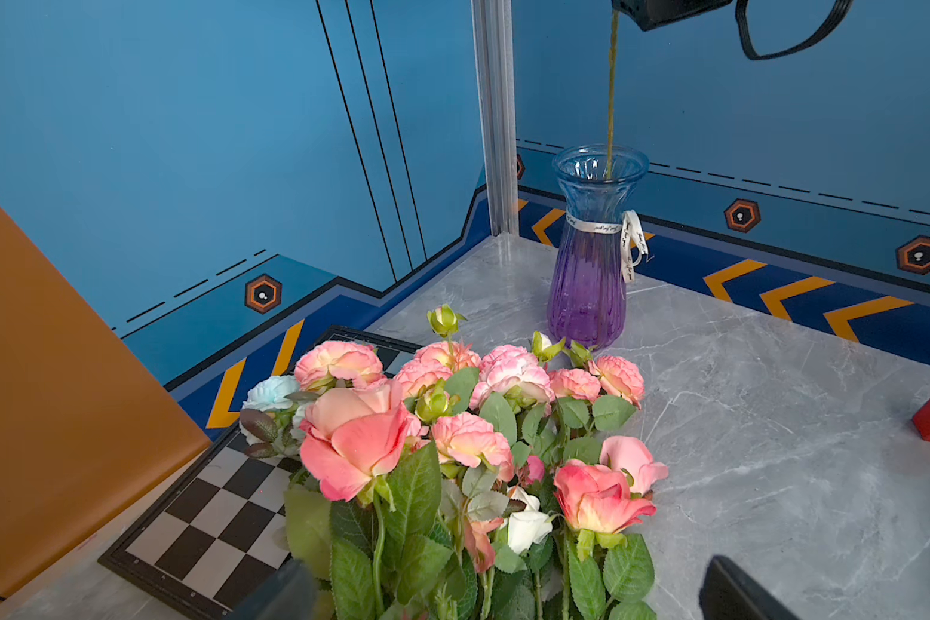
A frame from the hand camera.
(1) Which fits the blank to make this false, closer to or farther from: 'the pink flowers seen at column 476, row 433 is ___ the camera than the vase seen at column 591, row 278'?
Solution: farther from
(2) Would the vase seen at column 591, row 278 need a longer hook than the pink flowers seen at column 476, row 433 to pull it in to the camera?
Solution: yes
